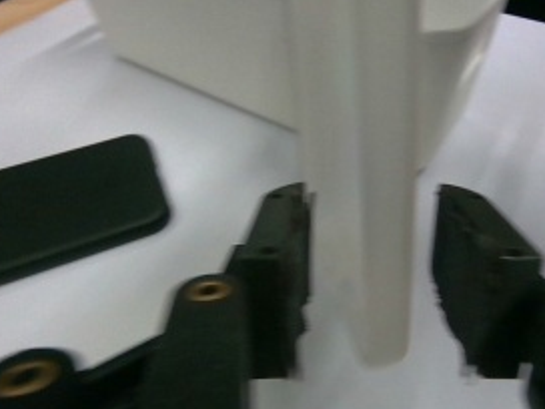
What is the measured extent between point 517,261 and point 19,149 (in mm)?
303

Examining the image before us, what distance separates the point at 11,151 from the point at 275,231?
0.864ft

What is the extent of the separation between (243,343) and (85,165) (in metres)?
0.229

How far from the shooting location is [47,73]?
349mm

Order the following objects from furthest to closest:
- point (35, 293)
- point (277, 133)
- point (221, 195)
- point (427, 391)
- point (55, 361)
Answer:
point (277, 133)
point (221, 195)
point (35, 293)
point (427, 391)
point (55, 361)

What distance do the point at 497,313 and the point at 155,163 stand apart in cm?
22.2

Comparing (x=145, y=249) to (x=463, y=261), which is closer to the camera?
(x=463, y=261)

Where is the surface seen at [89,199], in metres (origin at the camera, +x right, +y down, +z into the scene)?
(-0.096, -0.003, 0.247)

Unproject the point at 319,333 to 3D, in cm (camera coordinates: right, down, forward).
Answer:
(2.1, 5.8, 19.4)

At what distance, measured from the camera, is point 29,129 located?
306 mm

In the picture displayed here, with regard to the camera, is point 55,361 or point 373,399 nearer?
point 55,361

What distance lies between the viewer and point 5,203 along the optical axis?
24.9 cm

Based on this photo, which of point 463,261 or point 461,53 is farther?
point 461,53

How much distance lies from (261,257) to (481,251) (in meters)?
0.040

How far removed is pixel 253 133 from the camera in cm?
28.6

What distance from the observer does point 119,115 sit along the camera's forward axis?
30.9 cm

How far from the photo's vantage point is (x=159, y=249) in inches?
9.16

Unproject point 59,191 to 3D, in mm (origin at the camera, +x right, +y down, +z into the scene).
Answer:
(-114, -7, 252)

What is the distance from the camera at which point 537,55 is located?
0.322 m

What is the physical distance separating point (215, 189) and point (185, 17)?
10.4cm

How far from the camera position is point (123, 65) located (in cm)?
34.9

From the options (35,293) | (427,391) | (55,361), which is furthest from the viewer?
(35,293)

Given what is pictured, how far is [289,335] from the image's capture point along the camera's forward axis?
80 mm
